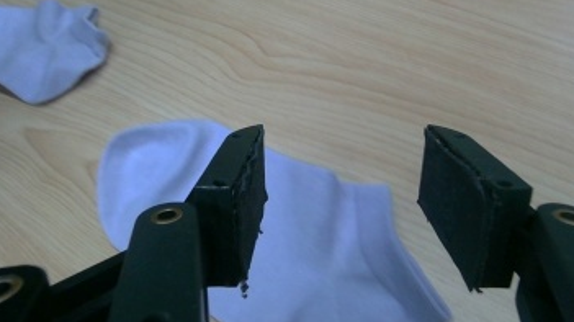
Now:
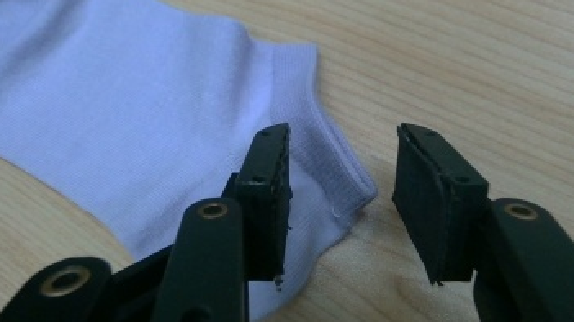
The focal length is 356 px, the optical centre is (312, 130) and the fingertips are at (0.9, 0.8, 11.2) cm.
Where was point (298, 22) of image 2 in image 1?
[370, 163]
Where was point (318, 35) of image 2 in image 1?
[387, 175]
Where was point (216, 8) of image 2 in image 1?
[305, 151]
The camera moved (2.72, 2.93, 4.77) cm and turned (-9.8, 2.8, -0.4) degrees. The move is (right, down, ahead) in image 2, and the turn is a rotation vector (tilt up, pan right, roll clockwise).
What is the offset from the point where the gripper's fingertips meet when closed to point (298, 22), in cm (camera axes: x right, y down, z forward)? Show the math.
Match in image 1: (370, 163)
Lens distortion: small
With the camera's turn undone = (370, 163) rotated by (9.8, -2.8, 0.4) degrees = (352, 102)
Parallax in y = 102 − 22 = 80 px
Pixels from centre = 102 − 130 = -28 px
Depth = (focal length × move down − pixels from centre × move ahead) / parallax = (356 × 2.93 − (-28) × 4.77) / 80 = (1043.08 − (-133.56)) / 80 = 1176.64 / 80 = 14.7 cm
Right of the camera = (x − centre x) × depth / focal length = (298 − 312) × 14.7 / 356 = -0.6 cm
Down from the camera = (y − centre y) × depth / focal length = (22 − 130) × 14.7 / 356 = -4.5 cm
Offset = (right, down, depth) − fingertips = (-0.6, -4.5, 14.7) − (0.9, 0.8, 11.2) = (-1.5, -5.3, 3.5) cm
Would closing now pinch that exact spot? no
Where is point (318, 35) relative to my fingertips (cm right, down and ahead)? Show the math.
Match in image 1: (387, 175)
Lens distortion: small
With the camera's turn undone = (387, 175) rotated by (9.8, -2.8, 0.4) degrees = (368, 114)
Parallax in y = 114 − 35 = 79 px
Pixels from centre = 114 − 130 = -16 px
Depth = (focal length × move down − pixels from centre × move ahead) / parallax = (356 × 2.93 − (-16) × 4.77) / 79 = (1043.08 − (-76.32)) / 79 = 1119.4 / 79 = 14.2 cm
Right of the camera = (x − centre x) × depth / focal length = (318 − 312) × 14.2 / 356 = 0.2 cm
Down from the camera = (y − centre y) × depth / focal length = (35 − 130) × 14.2 / 356 = -3.8 cm
Offset = (right, down, depth) − fingertips = (0.2, -3.8, 14.2) − (0.9, 0.8, 11.2) = (-0.7, -4.6, 3.0) cm
Would closing now pinch that exact spot? no
